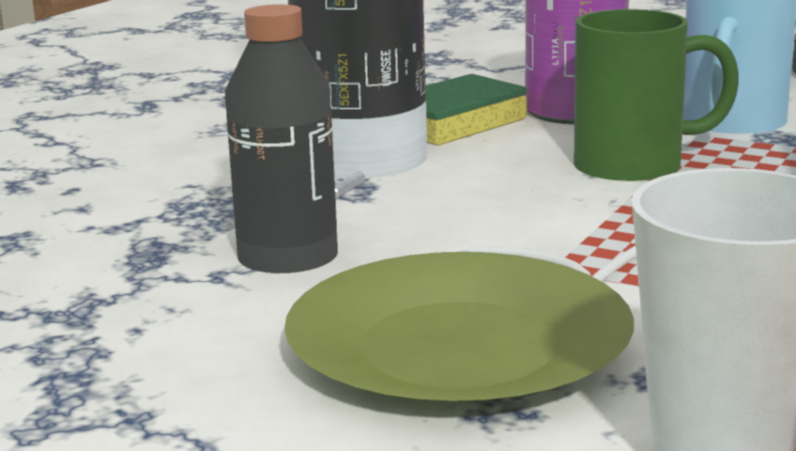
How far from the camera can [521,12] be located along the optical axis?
4.372 ft

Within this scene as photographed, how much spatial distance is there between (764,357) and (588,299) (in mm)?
183

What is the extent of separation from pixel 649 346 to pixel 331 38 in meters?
0.398

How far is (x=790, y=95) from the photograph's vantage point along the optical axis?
3.398ft

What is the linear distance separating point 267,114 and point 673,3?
2.443 feet

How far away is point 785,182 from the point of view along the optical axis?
20.93 inches

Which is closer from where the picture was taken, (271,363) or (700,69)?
(271,363)

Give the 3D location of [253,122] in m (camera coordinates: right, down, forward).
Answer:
(-0.075, -0.054, 0.713)

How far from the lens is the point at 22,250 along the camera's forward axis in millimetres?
785

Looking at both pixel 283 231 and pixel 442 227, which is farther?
pixel 442 227

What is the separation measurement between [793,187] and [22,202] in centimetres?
51.2

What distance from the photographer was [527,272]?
0.698 meters

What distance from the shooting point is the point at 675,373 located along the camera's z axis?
1.656ft

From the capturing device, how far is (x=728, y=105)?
0.883 meters

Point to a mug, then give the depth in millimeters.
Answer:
(757, 58), 930 millimeters

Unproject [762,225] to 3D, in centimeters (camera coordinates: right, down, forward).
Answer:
(14.4, 0.0, 54.0)

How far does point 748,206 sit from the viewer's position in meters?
0.541

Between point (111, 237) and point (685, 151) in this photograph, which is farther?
point (685, 151)

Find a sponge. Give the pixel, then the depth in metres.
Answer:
(471,107), 0.954 metres
